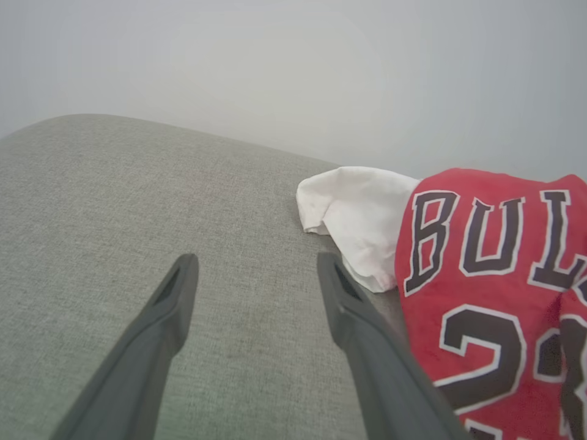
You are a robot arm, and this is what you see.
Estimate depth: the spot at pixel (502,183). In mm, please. About 197 mm.
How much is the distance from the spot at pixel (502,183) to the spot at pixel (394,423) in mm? About 188 mm.
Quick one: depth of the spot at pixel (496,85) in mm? About 537 mm.
